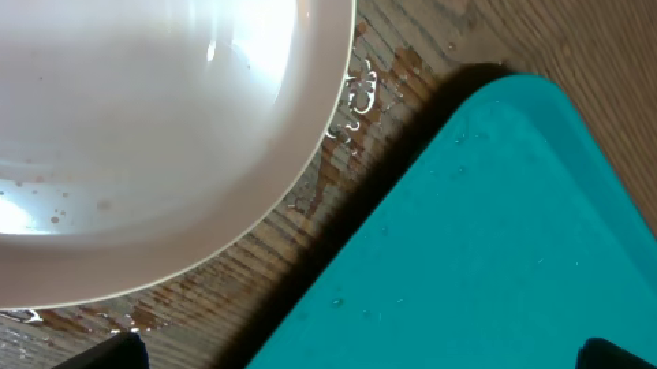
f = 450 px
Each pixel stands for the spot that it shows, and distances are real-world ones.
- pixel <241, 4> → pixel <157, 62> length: 0.035 m
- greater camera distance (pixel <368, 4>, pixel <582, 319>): Pixel <582, 319>
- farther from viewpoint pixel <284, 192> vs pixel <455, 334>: Pixel <455, 334>
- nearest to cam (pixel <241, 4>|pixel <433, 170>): Pixel <241, 4>
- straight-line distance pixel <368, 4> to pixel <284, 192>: 0.084 m
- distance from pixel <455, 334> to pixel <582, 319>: 0.119 m
